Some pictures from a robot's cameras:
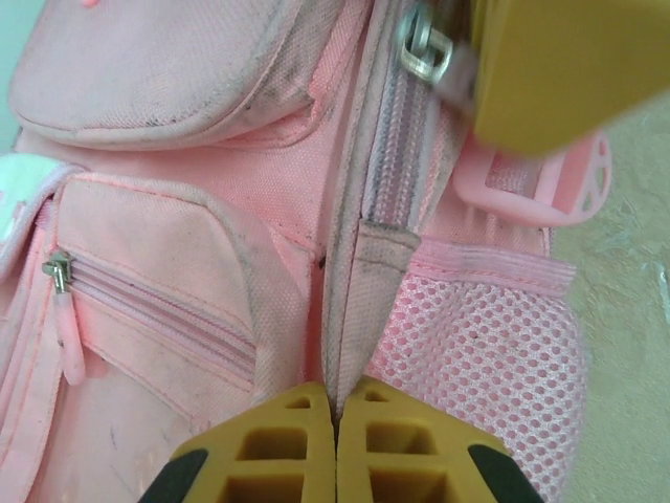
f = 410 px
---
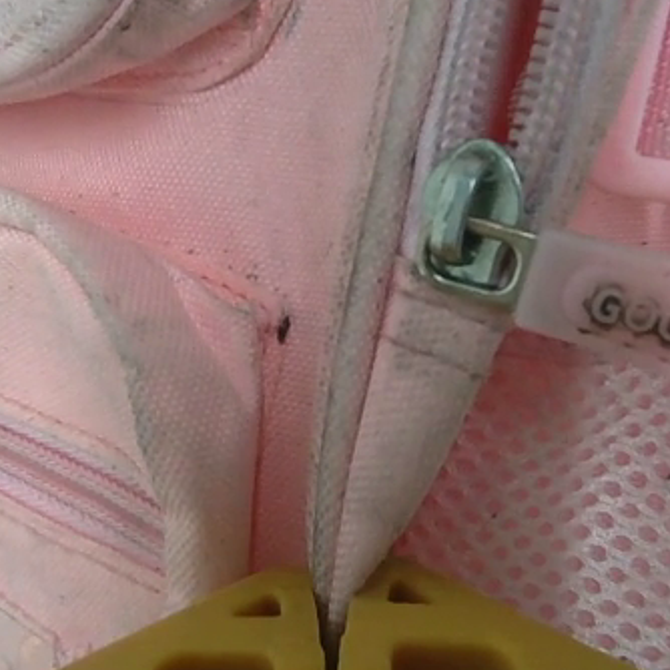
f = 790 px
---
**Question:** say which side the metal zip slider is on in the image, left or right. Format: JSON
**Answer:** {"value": "right"}

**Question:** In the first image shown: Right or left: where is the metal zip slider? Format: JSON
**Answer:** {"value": "right"}

